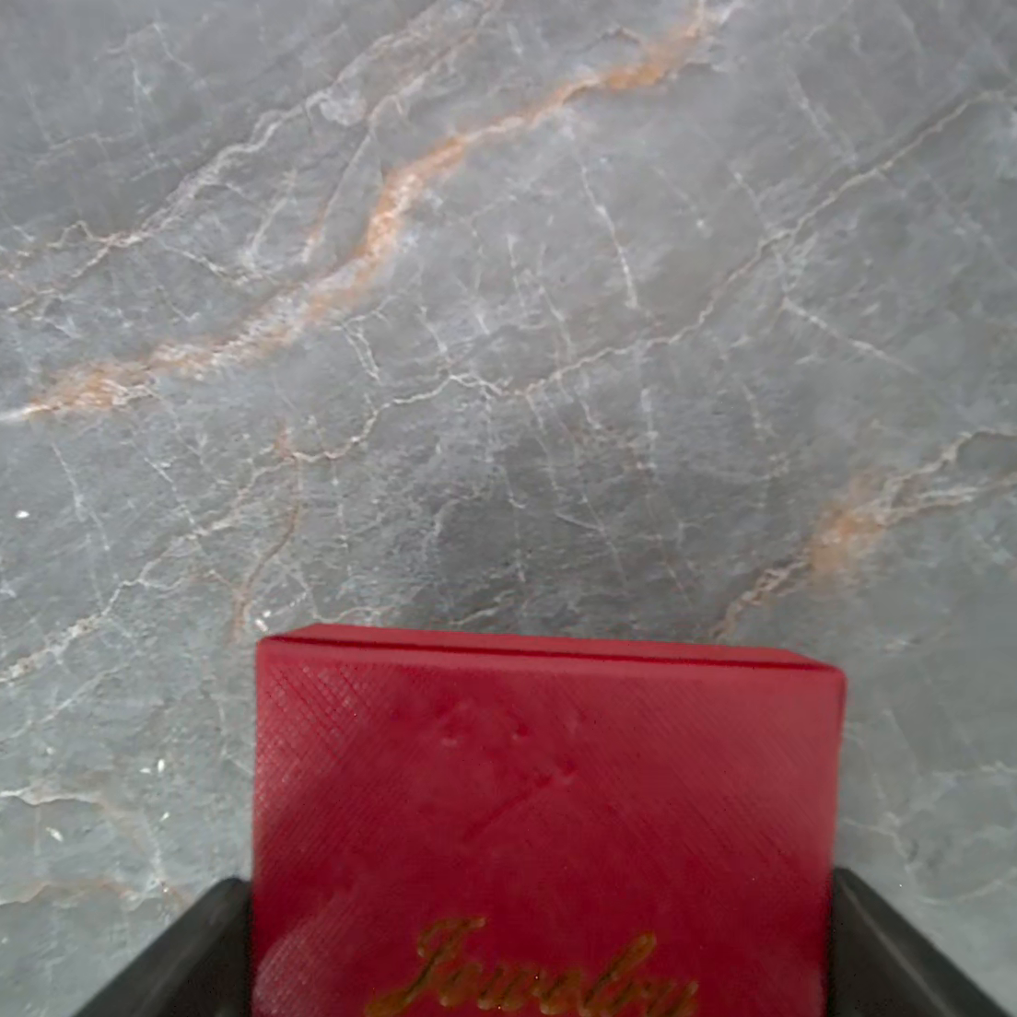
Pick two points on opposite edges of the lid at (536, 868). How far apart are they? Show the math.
Real span ≈ 7.9 cm
Edges: (254, 864), (831, 874)
Span in pixels = sqrt((831 - 254)^2 + (874 - 864)^2) = 577 px
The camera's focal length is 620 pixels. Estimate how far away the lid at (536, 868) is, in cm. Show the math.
Depth = focal length * real span / span in pixels = 620 * 7.9 / 577 = 8.5 cm
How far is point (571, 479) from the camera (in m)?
0.13
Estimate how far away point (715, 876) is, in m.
0.08
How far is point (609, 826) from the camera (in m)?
0.08
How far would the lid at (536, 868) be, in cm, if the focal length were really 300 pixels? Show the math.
Depth = focal length * real span / span in pixels = 300 * 7.9 / 577 = 4.1 cm
